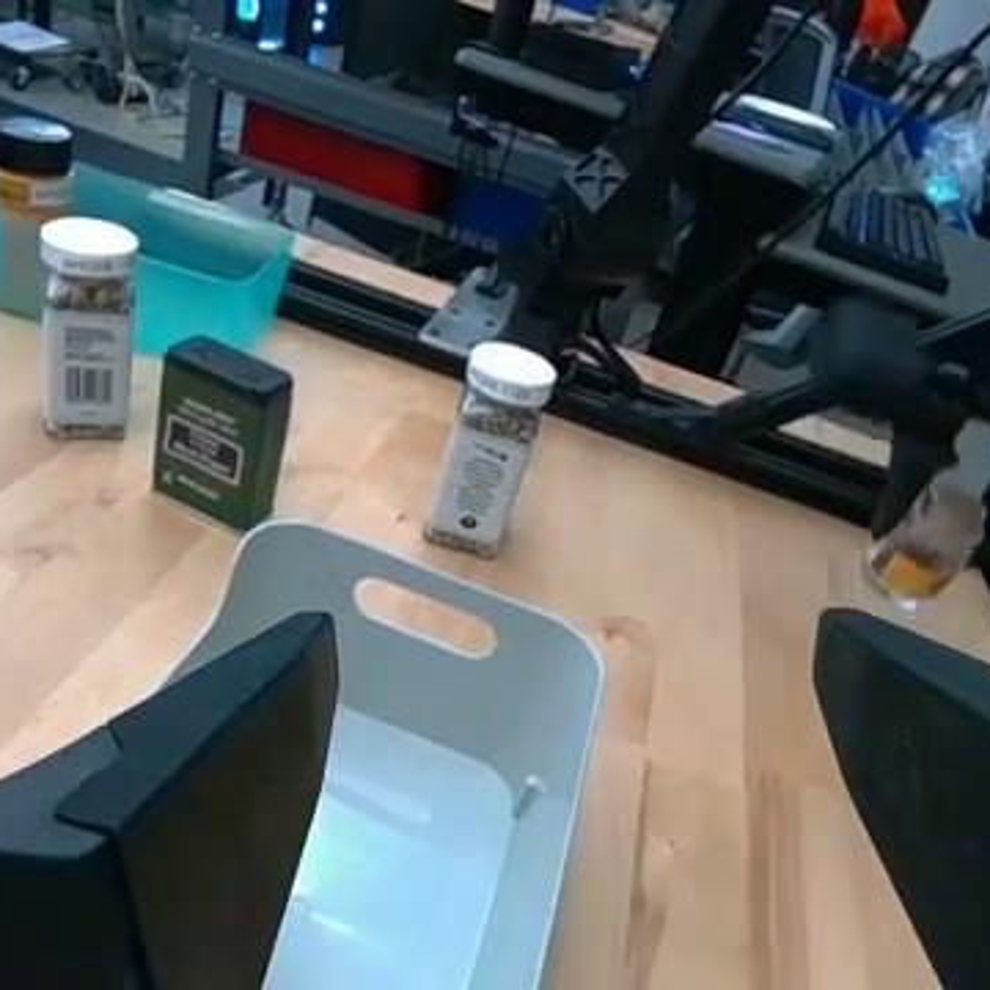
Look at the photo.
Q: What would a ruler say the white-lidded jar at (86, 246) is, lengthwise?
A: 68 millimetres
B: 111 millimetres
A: B
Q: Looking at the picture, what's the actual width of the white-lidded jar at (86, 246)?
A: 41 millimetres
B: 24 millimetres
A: A
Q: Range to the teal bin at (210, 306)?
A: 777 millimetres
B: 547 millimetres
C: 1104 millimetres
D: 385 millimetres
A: B
